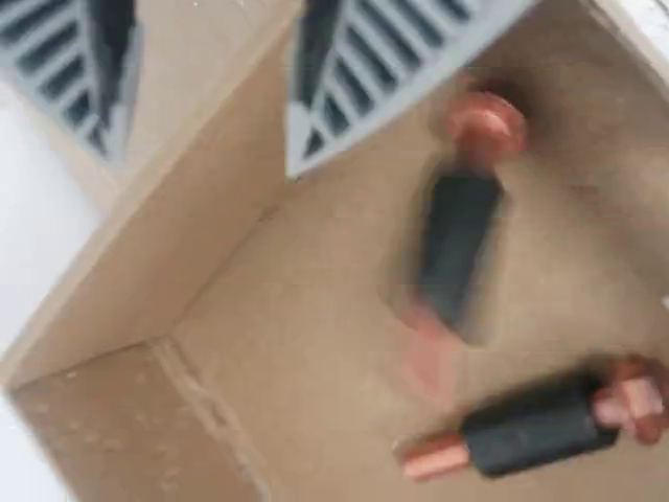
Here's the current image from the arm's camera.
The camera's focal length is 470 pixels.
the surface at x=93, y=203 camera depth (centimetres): 22.8
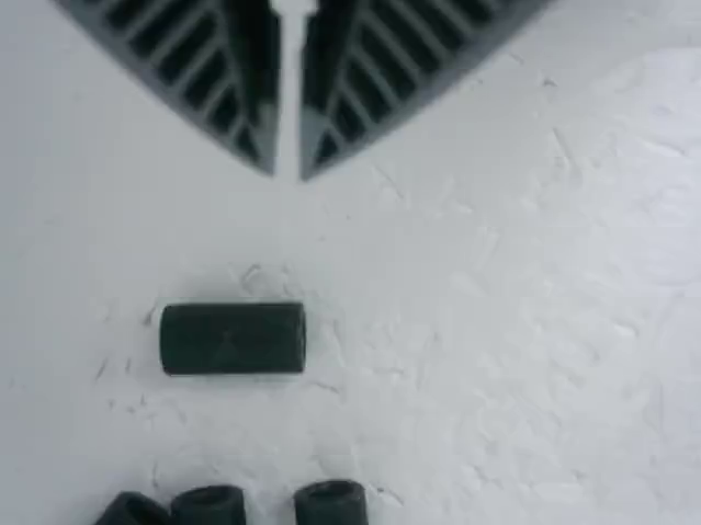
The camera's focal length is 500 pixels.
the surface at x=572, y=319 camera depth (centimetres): 25.4
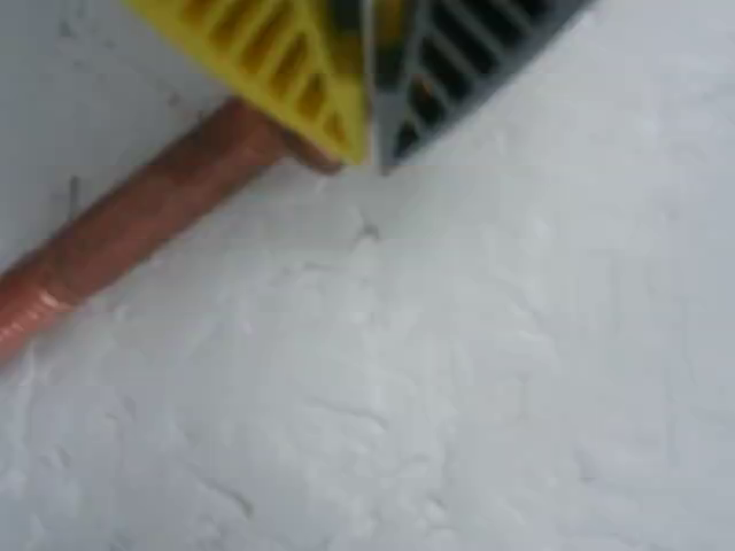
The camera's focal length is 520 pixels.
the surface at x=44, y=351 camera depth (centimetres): 15.0
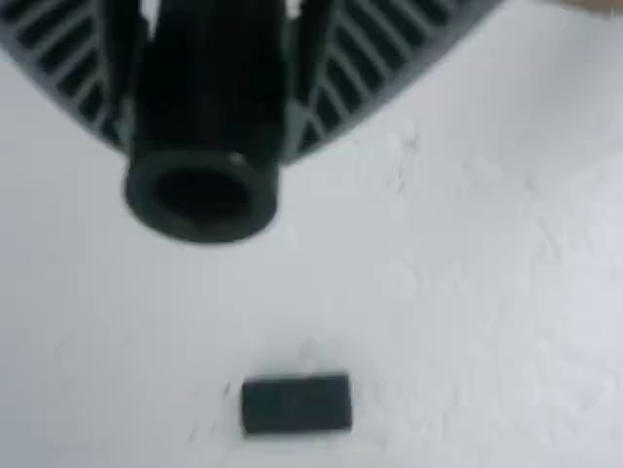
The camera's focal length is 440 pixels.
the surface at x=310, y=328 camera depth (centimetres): 28.6
